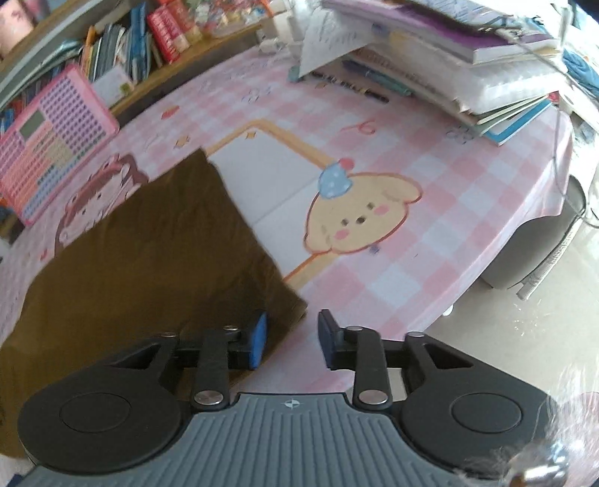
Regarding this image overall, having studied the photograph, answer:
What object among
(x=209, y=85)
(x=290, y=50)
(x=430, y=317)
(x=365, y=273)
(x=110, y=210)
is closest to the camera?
(x=430, y=317)

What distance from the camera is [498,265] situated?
23.34 inches

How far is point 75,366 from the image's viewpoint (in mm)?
174

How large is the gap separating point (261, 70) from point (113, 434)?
0.500 m

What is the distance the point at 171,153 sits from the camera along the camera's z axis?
0.337 meters

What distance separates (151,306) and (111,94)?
1.760 ft

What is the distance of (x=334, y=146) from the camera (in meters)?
0.254

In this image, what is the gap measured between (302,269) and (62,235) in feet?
1.315

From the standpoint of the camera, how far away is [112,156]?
41.1cm

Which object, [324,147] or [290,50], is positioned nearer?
[324,147]

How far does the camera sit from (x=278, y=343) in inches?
6.74

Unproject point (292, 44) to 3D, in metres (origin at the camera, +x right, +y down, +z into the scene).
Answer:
(0.005, -0.341, 0.374)

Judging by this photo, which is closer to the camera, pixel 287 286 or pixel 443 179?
pixel 287 286

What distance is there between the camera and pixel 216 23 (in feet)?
1.521

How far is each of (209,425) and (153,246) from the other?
0.728 feet

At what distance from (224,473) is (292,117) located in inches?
12.85

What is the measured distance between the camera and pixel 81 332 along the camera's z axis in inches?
7.51

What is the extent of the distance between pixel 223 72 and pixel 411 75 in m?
0.367

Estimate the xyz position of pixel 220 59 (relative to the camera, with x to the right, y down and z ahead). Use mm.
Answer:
(-166, -460, 547)

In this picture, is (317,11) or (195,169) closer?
(195,169)

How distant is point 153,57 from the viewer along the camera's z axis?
480 millimetres

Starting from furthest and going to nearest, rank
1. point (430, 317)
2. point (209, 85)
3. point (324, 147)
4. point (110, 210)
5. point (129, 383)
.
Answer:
point (209, 85)
point (110, 210)
point (324, 147)
point (430, 317)
point (129, 383)

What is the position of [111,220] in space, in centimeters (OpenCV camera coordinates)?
(-20.9, -3.4, 27.9)
